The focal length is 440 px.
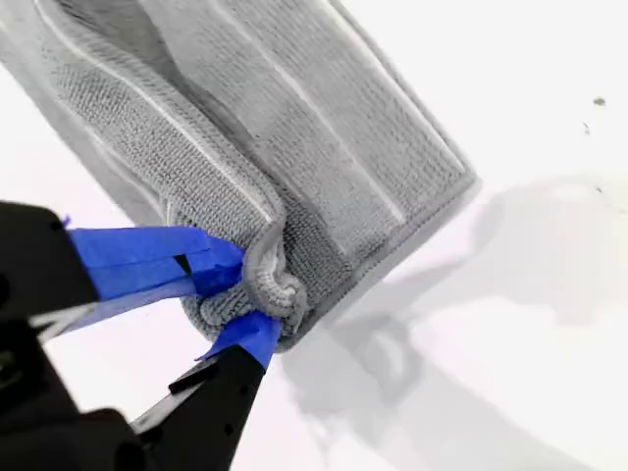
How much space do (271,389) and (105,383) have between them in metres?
0.121

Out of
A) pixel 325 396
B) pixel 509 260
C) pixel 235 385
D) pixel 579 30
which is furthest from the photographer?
pixel 325 396

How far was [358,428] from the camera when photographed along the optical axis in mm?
213

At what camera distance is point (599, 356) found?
0.159 metres

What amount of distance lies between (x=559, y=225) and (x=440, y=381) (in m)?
0.081

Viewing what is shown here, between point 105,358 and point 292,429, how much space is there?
0.124 m

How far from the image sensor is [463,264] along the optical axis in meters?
0.165

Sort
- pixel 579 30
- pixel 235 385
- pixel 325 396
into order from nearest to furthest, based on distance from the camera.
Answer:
pixel 235 385 → pixel 579 30 → pixel 325 396

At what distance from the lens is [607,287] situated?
150 millimetres

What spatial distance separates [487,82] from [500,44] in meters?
0.011

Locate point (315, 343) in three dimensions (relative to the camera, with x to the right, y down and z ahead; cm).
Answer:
(-0.1, 5.0, 20.5)

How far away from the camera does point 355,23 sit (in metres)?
0.138

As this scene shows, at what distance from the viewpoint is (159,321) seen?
0.787 feet

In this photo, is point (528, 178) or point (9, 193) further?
point (9, 193)

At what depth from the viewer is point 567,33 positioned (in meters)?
0.130

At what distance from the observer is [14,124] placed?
23.1 cm

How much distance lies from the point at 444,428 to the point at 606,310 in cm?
8.4

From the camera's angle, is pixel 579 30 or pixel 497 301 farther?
pixel 497 301

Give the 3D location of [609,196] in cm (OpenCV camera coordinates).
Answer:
(9.2, -1.2, 14.0)

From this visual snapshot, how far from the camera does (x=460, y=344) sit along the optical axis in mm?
177

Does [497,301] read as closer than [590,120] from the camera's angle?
No

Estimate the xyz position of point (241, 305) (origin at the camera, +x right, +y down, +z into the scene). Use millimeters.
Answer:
(-22, 21, 129)

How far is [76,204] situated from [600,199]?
23.5 cm
